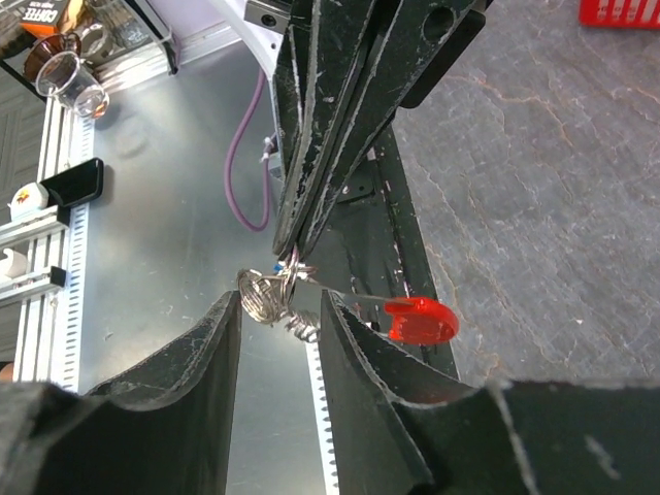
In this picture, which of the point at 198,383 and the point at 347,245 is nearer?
the point at 198,383

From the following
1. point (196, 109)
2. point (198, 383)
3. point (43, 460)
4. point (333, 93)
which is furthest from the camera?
point (196, 109)

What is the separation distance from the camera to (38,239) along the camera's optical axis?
69.7 cm

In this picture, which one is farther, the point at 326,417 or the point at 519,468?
the point at 326,417

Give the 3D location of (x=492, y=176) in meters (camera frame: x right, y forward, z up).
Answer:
(0.186, 0.535, 0.082)

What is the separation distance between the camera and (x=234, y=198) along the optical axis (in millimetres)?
623

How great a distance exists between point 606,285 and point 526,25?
1.142 feet

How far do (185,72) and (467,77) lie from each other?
0.460m

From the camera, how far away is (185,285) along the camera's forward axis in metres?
0.594

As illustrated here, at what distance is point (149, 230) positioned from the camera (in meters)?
0.645

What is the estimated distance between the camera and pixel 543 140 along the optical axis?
0.533m

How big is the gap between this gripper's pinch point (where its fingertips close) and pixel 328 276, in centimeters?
39.6

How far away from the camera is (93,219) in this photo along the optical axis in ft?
2.248

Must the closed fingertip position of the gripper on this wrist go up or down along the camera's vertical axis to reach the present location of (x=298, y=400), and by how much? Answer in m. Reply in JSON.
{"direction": "down", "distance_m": 0.155}

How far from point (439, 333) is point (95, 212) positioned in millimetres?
666

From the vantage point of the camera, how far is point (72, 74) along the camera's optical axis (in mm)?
729

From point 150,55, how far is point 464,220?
0.636 m

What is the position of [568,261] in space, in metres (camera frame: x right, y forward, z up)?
(0.244, 0.481, -0.014)

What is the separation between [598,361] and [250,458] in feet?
1.213

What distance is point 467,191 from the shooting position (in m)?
0.537

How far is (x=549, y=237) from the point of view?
495 mm

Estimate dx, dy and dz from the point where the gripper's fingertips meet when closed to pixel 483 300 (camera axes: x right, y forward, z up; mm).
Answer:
(178, 341, -39)

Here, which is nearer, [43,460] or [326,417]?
[43,460]

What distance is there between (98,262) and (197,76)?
34.9cm

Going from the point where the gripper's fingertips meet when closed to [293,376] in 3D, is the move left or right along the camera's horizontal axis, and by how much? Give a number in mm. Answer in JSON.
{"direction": "left", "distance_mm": 26}

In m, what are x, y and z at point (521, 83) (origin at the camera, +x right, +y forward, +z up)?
(0.232, 0.566, 0.201)

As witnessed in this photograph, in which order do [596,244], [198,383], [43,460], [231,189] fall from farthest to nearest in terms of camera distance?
1. [231,189]
2. [596,244]
3. [198,383]
4. [43,460]
